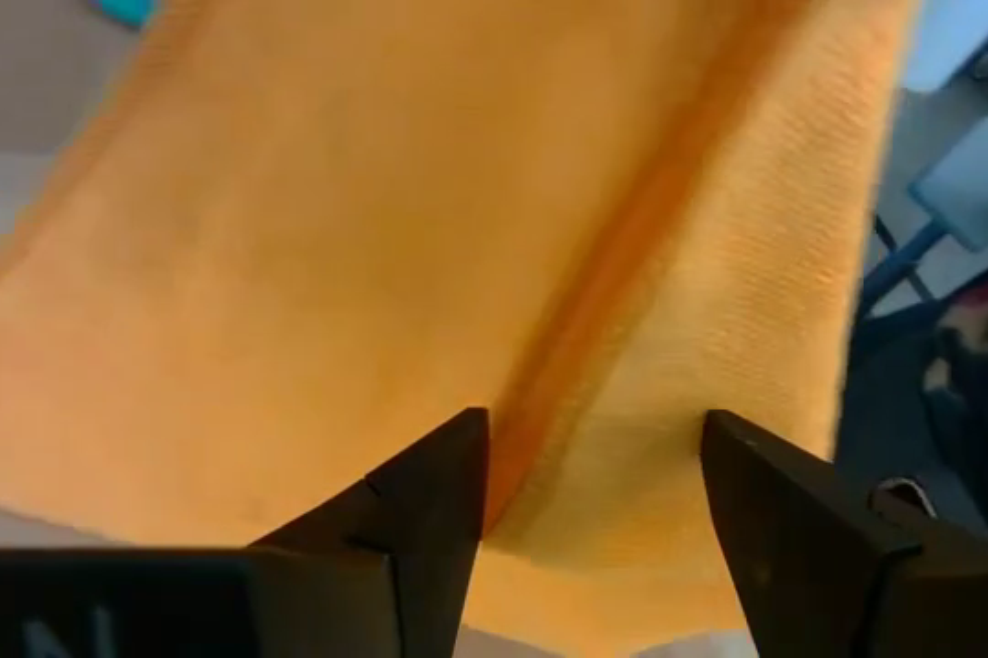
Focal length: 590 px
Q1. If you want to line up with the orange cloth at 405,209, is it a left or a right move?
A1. left

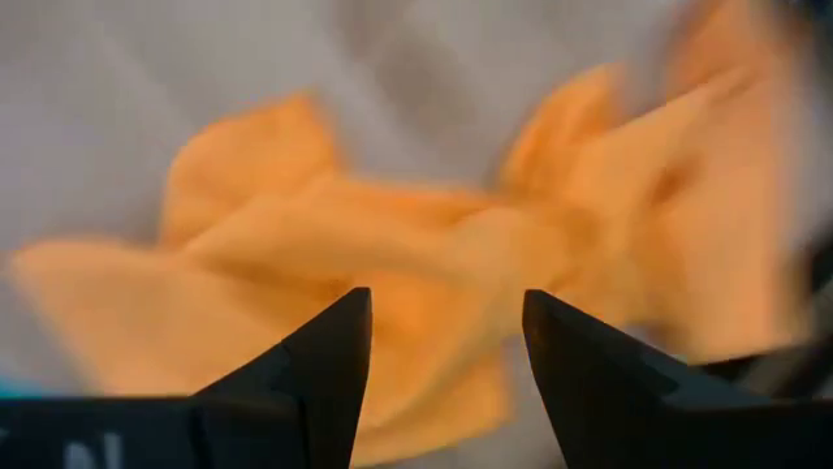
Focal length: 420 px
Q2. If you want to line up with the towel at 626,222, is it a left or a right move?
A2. right

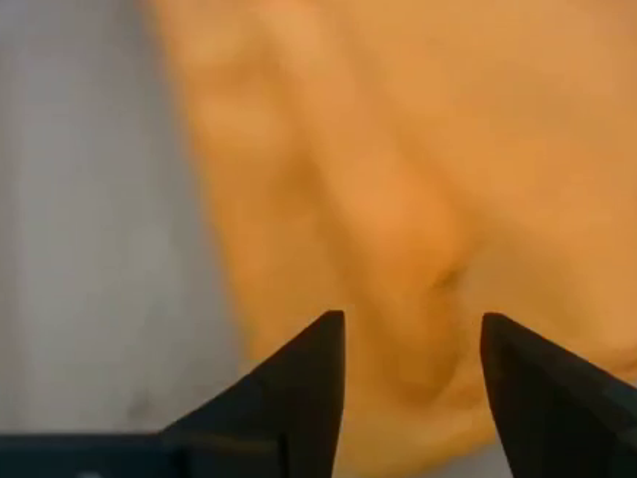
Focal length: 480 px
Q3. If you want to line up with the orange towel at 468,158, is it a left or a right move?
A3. right

